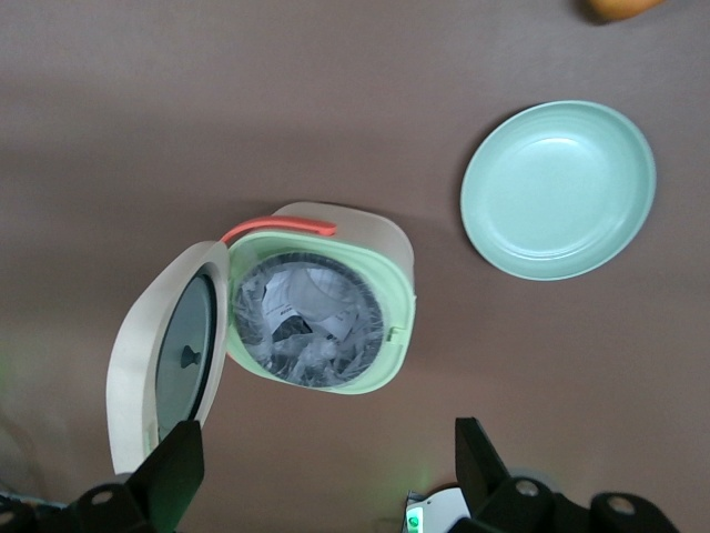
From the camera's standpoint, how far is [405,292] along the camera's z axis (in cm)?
38.0

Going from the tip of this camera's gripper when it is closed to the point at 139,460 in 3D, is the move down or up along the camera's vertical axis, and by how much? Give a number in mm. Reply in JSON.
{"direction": "down", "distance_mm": 69}

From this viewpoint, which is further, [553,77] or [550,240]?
[550,240]

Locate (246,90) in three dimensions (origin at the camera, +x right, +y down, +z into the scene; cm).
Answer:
(-13.1, -20.5, 49.4)

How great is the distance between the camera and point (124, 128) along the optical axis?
1.742 feet

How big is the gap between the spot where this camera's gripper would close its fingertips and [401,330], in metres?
0.230

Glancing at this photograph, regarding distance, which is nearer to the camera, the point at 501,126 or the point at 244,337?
the point at 244,337

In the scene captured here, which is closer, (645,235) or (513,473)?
(645,235)

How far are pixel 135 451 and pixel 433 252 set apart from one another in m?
0.381

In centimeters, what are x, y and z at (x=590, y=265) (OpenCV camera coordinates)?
(26.8, -0.2, 49.3)

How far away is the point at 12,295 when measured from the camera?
2.158 feet

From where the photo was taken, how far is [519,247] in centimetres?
51.2

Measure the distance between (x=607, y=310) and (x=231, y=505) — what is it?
2.317 feet

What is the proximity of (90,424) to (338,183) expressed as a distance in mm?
626

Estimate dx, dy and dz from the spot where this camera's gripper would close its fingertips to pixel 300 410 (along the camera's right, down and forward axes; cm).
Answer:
(-8.3, 16.9, 50.8)

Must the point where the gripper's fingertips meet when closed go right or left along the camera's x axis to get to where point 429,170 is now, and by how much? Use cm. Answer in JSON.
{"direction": "right", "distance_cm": 9.1}

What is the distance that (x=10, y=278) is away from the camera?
0.645 meters

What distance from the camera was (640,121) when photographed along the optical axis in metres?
0.450

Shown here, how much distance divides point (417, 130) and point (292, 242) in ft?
0.693

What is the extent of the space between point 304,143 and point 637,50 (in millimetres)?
362

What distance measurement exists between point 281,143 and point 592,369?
498 mm

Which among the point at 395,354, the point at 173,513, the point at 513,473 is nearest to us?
the point at 173,513

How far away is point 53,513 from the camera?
0.323 ft

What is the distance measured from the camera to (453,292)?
1.816 feet

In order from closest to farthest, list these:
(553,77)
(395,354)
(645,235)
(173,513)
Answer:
(173,513) → (395,354) → (553,77) → (645,235)

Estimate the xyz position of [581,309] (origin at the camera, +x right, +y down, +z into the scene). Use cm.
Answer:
(28.1, 5.3, 53.7)

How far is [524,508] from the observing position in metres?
0.088
